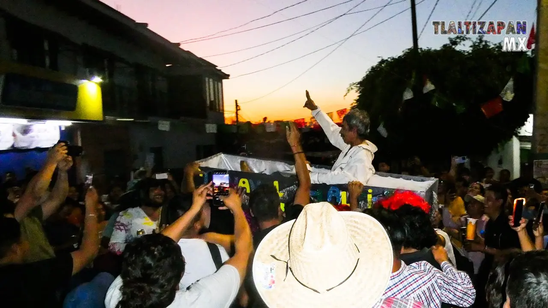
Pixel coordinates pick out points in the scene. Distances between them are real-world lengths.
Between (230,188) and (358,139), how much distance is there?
1683mm

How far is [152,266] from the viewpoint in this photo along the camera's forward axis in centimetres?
215

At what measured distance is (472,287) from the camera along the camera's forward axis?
2.66m

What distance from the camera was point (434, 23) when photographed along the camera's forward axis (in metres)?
12.4

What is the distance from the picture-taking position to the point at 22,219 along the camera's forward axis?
3.29 m

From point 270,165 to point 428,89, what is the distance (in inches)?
252

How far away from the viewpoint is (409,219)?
276 centimetres

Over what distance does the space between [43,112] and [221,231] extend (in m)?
8.97

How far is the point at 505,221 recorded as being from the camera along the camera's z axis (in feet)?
14.0

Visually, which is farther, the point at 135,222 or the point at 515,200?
the point at 135,222

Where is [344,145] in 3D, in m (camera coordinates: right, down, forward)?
(0.78, -0.10, 4.55)

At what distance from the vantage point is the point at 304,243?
1729mm

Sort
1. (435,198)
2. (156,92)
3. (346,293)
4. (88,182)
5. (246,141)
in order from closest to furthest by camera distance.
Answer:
1. (346,293)
2. (88,182)
3. (435,198)
4. (156,92)
5. (246,141)

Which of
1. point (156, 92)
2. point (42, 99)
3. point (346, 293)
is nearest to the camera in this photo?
point (346, 293)

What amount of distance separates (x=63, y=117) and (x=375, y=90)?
1144 centimetres

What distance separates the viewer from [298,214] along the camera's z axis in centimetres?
310

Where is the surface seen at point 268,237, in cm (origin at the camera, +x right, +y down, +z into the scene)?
(-3, 42, 209)

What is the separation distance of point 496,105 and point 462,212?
450 centimetres

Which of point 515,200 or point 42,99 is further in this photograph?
point 42,99

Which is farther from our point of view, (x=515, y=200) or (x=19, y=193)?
(x=19, y=193)

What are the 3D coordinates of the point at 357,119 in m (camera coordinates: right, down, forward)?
(0.81, -0.34, 4.04)

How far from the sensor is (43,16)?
11.0 metres

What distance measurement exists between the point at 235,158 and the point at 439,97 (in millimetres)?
7936
